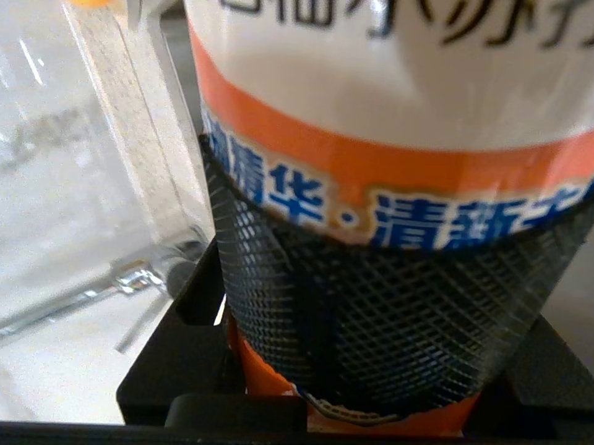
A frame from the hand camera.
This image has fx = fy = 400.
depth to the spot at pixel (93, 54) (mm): 453
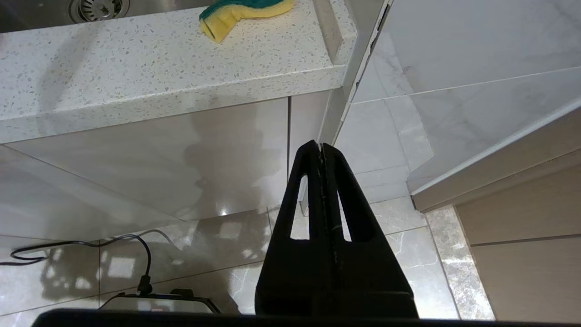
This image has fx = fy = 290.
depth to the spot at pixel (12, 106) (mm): 272
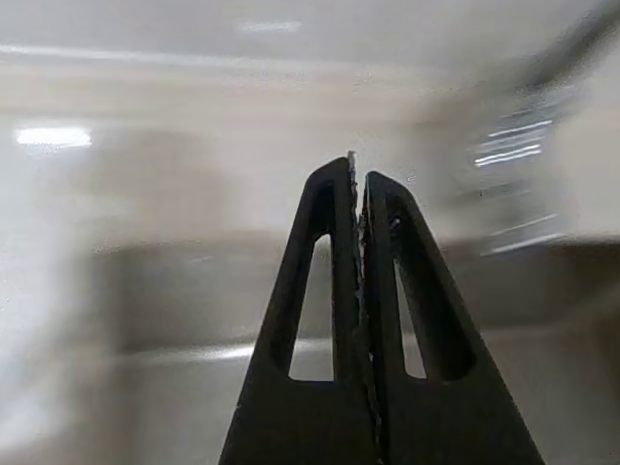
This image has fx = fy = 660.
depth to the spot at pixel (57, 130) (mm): 387
